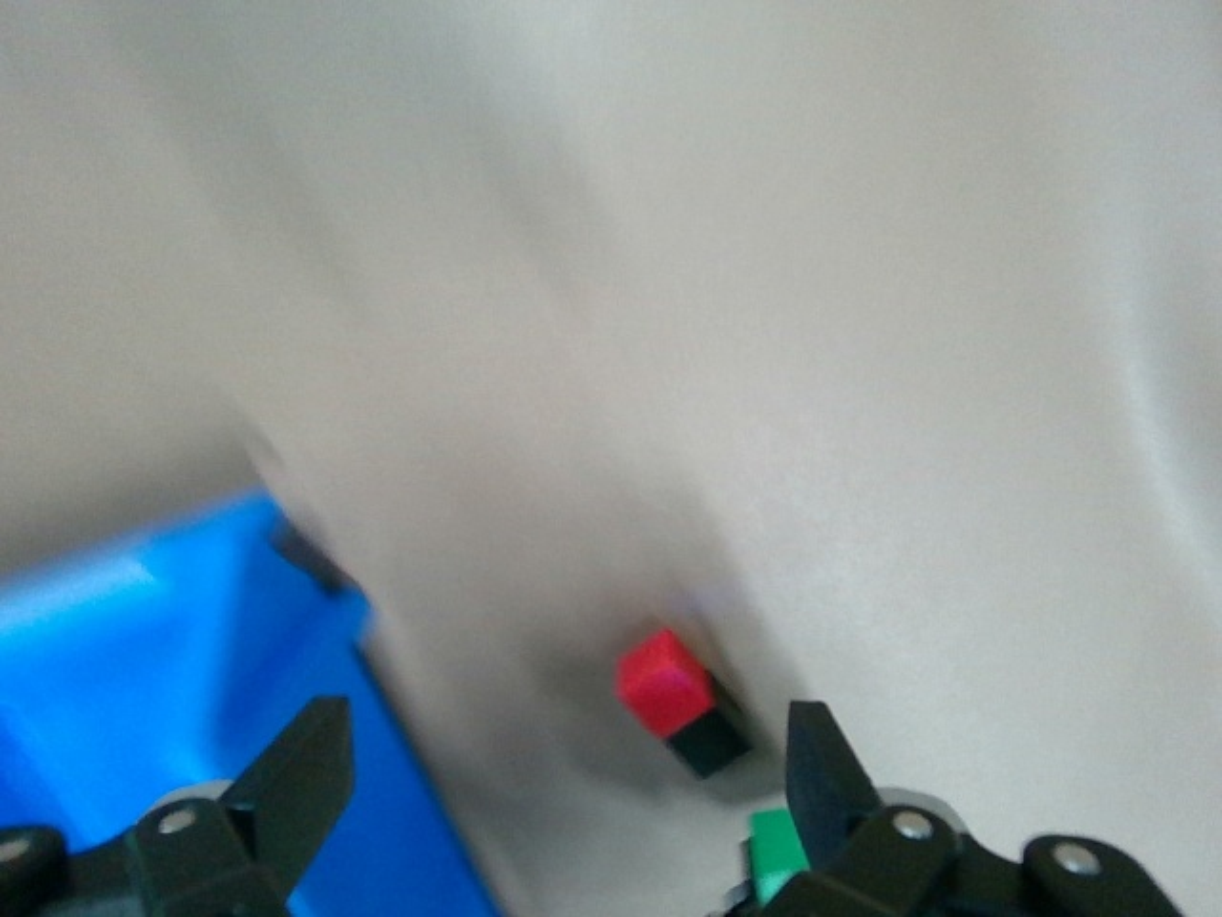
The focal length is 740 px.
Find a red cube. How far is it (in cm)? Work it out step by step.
Pixel: (661, 684)
Edges: (632, 649), (732, 761)
Span in pixels = √((732 − 632)² + (761 − 649)²) = 150 px
Physical span ≈ 7.7 cm
Depth = focal length × physical span / span in pixels = 740 × 7.7 / 150 = 38.0 cm
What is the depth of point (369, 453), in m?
0.380
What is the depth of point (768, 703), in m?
0.412
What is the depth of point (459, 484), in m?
0.385
